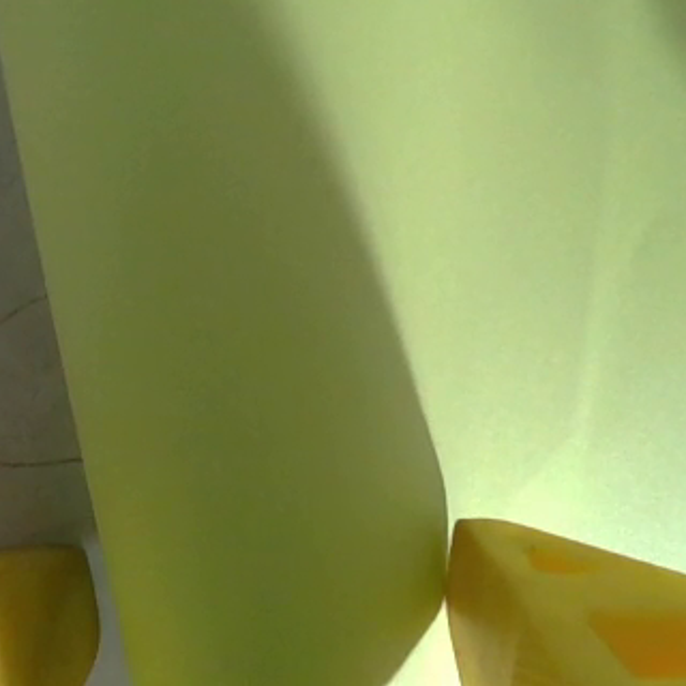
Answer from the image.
hand lateral shift for the thin lime yellow-green paper sheet near (389, 24) (cm; count left as positive) = -1.3
end effector to the thin lime yellow-green paper sheet near (389, 24) axial (cm) = 1.2
